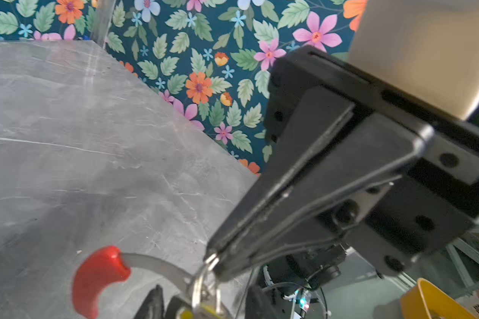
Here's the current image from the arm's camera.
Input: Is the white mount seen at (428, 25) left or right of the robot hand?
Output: Looks like right.
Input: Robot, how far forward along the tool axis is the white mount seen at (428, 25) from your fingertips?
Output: 3.4 cm more.
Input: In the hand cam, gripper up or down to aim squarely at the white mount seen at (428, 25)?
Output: In the picture, up.
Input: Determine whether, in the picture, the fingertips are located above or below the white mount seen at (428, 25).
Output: In the picture, the fingertips are below the white mount seen at (428, 25).
